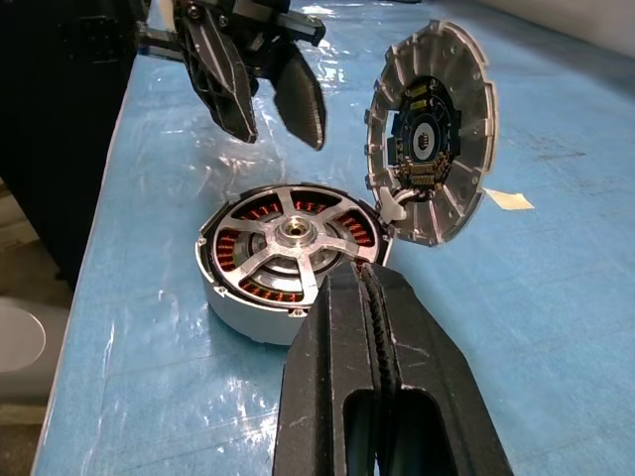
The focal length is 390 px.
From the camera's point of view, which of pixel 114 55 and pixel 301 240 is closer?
pixel 301 240

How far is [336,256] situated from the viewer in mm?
181

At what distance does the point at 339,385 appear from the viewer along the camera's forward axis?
0.06 meters

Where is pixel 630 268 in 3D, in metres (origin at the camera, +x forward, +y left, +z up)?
(0.237, -0.196, -0.019)

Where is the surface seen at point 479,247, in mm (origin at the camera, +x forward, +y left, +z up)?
(243, -105, -6)

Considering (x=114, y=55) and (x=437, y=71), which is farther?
(x=114, y=55)

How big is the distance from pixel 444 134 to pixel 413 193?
3.2 centimetres

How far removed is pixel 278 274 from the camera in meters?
0.17

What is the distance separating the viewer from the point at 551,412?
167 mm

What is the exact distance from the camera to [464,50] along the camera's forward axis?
0.13m

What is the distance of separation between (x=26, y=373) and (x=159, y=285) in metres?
0.19

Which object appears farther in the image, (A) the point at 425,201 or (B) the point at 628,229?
(B) the point at 628,229

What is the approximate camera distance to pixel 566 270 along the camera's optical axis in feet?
0.76

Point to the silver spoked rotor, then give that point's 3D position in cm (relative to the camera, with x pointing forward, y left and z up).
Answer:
(294, 239), at (18.3, 0.8, -0.1)

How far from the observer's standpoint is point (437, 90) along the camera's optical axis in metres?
0.15

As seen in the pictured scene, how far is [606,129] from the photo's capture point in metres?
0.39

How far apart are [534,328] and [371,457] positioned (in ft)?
0.56

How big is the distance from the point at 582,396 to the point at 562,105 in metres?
0.37
